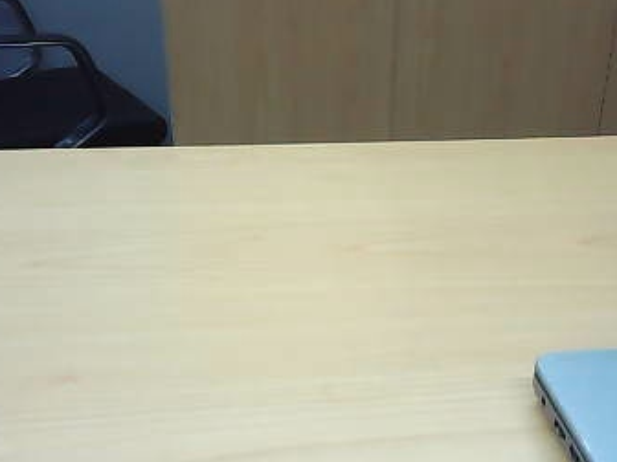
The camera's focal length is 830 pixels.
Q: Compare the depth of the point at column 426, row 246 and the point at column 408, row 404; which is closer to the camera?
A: the point at column 408, row 404
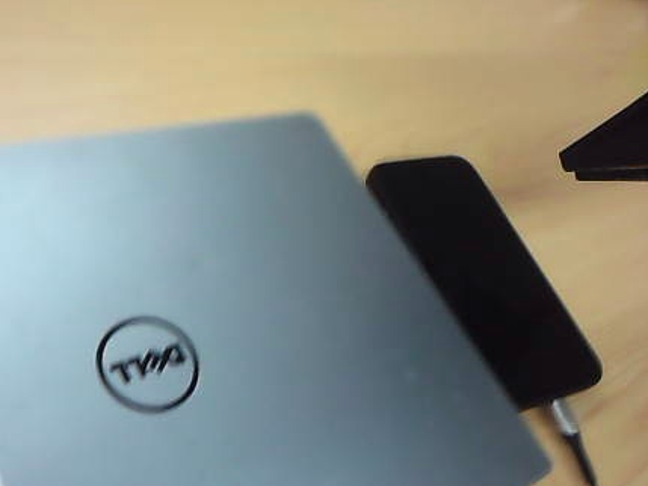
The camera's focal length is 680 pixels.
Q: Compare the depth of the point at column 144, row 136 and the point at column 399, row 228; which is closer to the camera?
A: the point at column 144, row 136
